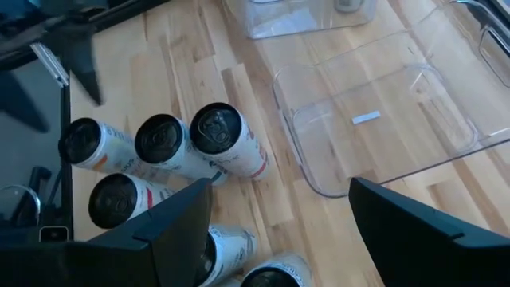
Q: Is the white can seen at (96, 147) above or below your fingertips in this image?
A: above
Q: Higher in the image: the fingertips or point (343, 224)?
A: the fingertips
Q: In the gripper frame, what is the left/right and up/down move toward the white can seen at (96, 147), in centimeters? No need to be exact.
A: left 19 centimeters, then down 5 centimeters
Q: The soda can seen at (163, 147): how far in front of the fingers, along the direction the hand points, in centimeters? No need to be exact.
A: 15 centimeters
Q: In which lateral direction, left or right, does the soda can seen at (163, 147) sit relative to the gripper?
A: left
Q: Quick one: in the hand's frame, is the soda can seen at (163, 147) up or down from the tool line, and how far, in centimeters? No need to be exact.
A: down 4 centimeters
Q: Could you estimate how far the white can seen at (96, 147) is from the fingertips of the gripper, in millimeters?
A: 253 millimeters
